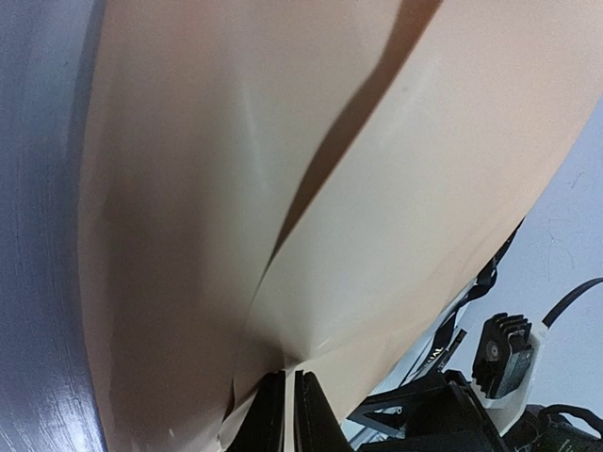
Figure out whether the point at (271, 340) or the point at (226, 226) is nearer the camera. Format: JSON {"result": "point at (226, 226)"}
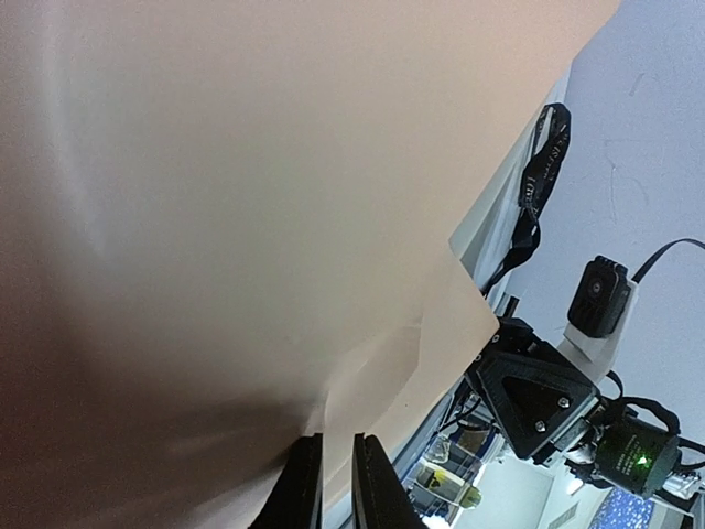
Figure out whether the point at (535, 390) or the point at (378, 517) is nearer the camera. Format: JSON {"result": "point at (378, 517)"}
